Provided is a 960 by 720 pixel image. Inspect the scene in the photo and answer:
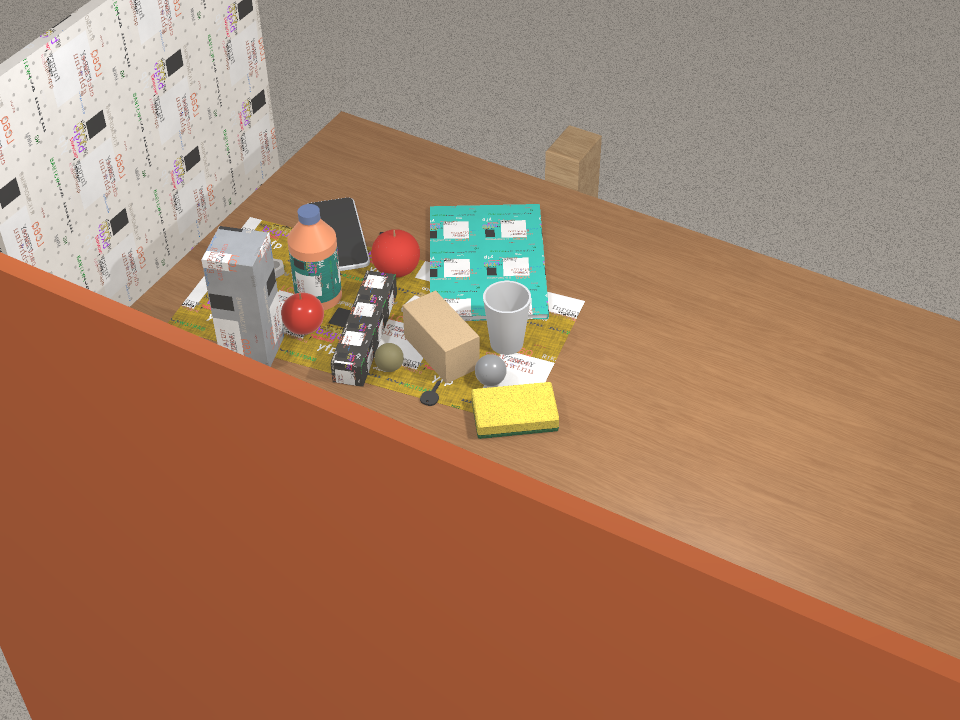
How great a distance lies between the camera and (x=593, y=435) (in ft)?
6.176

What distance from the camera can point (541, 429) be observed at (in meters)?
1.882

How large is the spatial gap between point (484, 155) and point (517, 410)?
2077 mm

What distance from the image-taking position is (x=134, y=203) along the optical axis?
7.390 ft

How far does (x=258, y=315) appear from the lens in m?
1.898

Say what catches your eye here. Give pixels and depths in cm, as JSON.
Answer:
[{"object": "box", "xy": [244, 293], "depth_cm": 187.4}]

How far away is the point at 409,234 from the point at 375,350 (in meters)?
0.197

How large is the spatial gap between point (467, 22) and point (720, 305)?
248.9 cm

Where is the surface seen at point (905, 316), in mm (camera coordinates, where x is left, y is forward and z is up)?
(-602, 2037, 62)

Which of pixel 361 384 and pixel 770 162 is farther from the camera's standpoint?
pixel 770 162

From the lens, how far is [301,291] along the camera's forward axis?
6.676ft

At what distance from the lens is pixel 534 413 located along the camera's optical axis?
1876 mm

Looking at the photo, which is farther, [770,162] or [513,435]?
[770,162]

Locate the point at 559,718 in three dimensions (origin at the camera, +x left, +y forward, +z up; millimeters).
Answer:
(-77, 1399, -348)

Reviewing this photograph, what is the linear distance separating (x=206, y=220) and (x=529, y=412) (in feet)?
2.738

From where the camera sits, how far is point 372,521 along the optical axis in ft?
4.406

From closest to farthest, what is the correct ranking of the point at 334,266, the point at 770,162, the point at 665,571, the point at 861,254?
the point at 665,571 → the point at 334,266 → the point at 861,254 → the point at 770,162

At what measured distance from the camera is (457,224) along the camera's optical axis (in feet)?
7.127
